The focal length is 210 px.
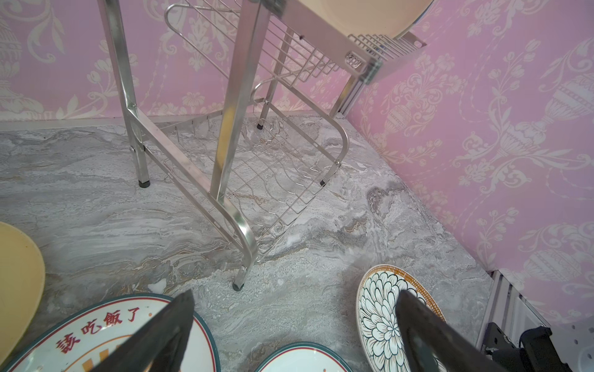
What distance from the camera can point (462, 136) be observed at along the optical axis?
0.629 meters

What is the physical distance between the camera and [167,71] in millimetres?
427

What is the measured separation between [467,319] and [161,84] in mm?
824

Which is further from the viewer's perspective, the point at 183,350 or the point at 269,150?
the point at 269,150

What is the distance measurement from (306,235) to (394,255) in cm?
23.3

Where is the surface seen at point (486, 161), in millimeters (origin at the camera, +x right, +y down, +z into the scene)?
(555, -55, 600)

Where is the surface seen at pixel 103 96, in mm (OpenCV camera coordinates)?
(-368, -154, 399)

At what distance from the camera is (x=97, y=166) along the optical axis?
0.347 meters

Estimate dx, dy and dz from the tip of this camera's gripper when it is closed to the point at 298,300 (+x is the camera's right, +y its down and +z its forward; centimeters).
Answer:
(0.7, 13.2, 25.3)

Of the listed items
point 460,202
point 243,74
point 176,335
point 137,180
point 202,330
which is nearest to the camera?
point 176,335

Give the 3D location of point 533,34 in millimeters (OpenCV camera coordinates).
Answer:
(566, -326, 491)

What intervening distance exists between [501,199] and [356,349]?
1.942 ft

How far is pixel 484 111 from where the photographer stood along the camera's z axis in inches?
22.91

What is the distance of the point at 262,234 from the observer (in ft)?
1.292

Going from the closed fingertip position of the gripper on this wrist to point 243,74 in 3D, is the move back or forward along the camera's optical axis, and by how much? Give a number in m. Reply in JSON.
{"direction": "forward", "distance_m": 0.039}

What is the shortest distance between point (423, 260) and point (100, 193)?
682mm

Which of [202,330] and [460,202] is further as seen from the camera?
[460,202]

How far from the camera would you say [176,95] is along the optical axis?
1.551 ft

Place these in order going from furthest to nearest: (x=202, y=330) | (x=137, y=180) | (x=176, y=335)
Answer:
(x=137, y=180) > (x=202, y=330) > (x=176, y=335)

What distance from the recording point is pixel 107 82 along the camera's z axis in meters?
0.387

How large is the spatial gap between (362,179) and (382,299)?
31.9 cm

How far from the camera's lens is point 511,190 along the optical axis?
575 mm

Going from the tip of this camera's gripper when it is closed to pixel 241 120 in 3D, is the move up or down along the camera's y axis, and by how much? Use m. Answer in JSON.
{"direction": "up", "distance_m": 0.097}

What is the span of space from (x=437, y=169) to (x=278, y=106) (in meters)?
0.563

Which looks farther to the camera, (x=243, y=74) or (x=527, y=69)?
(x=527, y=69)

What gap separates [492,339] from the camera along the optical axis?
0.449 metres

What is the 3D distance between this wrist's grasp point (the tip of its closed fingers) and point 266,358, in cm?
23.6
